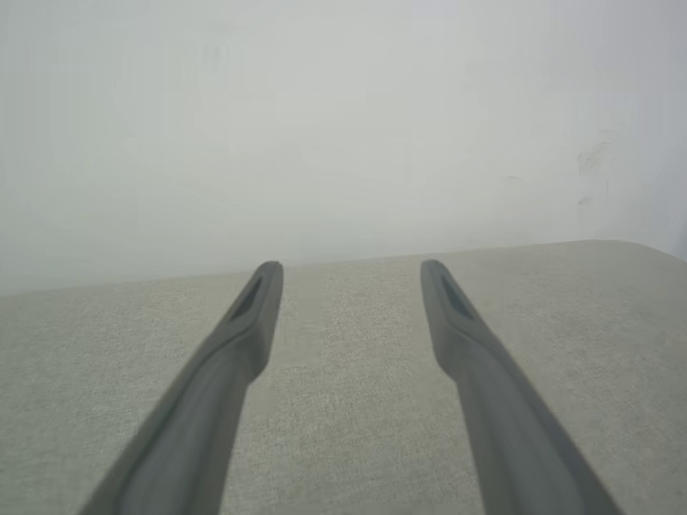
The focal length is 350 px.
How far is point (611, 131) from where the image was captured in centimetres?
66.9

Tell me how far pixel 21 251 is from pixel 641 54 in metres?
1.116

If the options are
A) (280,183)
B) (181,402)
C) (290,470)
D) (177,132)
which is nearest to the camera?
(181,402)

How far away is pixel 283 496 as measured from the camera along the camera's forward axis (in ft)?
0.659

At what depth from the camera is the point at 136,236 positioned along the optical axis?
549 millimetres

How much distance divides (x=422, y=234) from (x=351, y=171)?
7.54 inches

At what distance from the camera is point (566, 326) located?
337 millimetres

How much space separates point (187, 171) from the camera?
0.525 metres

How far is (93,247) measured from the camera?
1.778 feet

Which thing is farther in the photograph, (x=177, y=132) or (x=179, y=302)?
(x=177, y=132)

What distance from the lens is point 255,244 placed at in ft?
1.964

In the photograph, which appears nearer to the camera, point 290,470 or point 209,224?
point 290,470

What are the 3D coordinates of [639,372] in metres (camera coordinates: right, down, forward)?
(0.254, 0.100, 0.283)

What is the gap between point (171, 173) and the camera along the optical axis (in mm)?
522

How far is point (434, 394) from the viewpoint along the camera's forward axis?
263 mm

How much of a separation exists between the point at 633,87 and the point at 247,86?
732 millimetres

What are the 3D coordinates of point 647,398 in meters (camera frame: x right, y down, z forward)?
(0.241, 0.113, 0.260)

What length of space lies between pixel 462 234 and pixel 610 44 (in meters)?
0.441

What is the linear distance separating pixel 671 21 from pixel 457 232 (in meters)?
0.580

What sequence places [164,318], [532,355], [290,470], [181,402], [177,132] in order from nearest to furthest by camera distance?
[181,402] < [290,470] < [532,355] < [164,318] < [177,132]

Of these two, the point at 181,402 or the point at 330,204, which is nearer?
the point at 181,402

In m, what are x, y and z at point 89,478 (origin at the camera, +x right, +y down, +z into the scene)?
(-0.146, 0.128, 0.207)

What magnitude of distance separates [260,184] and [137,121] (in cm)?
18.2
